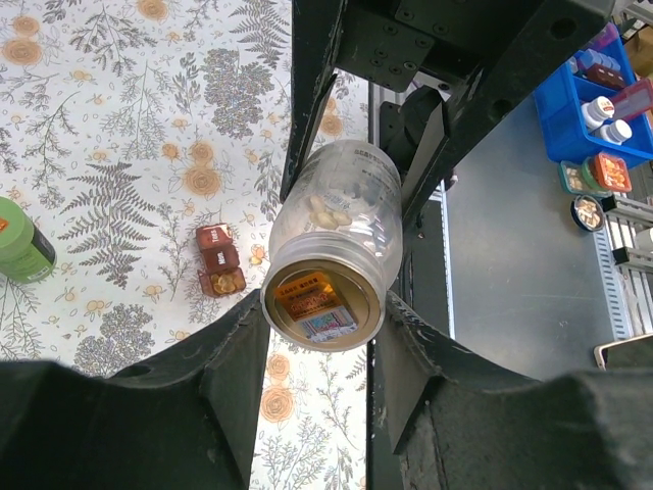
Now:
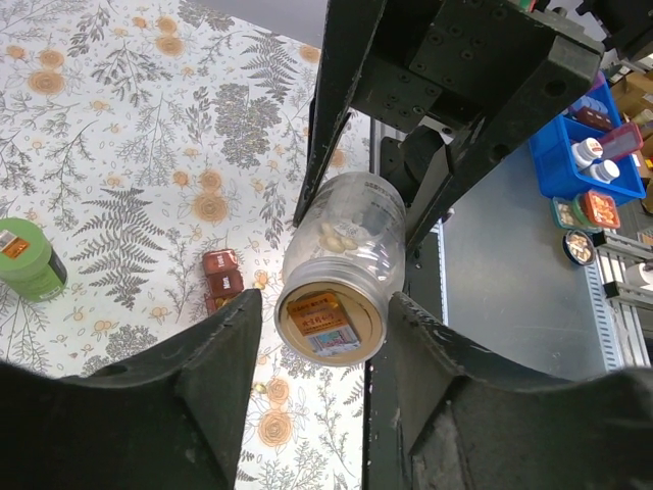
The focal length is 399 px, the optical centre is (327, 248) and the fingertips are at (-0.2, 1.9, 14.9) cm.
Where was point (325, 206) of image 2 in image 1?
[312, 178]
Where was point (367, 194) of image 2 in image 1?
[358, 163]
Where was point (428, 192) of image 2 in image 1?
[424, 157]
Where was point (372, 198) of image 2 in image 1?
[364, 167]
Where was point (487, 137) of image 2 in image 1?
[485, 91]
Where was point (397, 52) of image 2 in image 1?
out of view
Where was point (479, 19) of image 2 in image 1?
out of view
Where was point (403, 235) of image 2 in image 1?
[399, 205]
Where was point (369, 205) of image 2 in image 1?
[361, 175]
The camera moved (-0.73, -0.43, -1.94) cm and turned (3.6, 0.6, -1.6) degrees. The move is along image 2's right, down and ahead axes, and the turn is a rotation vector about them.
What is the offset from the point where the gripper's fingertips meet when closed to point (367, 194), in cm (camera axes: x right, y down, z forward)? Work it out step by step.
Match in image 1: (358, 163)
Lens distortion: small
With the camera's turn undone = (358, 163) rotated by (-3.6, -0.6, 1.6) degrees = (355, 190)
Shift in x = 355 - 367 = -12 px
Pixels from centre = 355 - 327 = 28 px
Depth = (focal length × move right - pixels from centre × move ahead) / shift = (399 × (-0.73) - 28 × (-1.94)) / (-12) = (-291.27 - (-54.32)) / (-12) = -236.95 / (-12) = 19.7 cm
Right of the camera = (x - centre x) × depth / focal length = (367 - 327) × 19.7 / 399 = 2.0 cm
Down from the camera = (y - centre y) × depth / focal length = (194 - 248) × 19.7 / 399 = -2.7 cm
From the fingertips = (right, down, depth) - fingertips = (2.0, -2.7, 19.7) - (-0.2, 1.9, 14.9) = (2.2, -4.6, 4.8) cm
Is that point where the fingertips would close? no
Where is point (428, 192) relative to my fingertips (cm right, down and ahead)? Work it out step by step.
Match in image 1: (424, 157)
Lens distortion: small
With the camera's turn undone = (424, 157) rotated by (-3.6, -0.6, 1.6) degrees = (421, 186)
Shift in x = 421 - 428 = -7 px, too small to triangulate
Depth ≈ 20.3 cm
Right of the camera = (x - centre x) × depth / focal length = (428 - 327) × 20.3 / 399 = 5.1 cm
Down from the camera = (y - centre y) × depth / focal length = (192 - 248) × 20.3 / 399 = -2.8 cm
From the fingertips = (right, down, depth) - fingertips = (5.1, -2.8, 20.3) - (-0.2, 1.9, 14.9) = (5.3, -4.7, 5.4) cm
Is that point where the fingertips would close? no
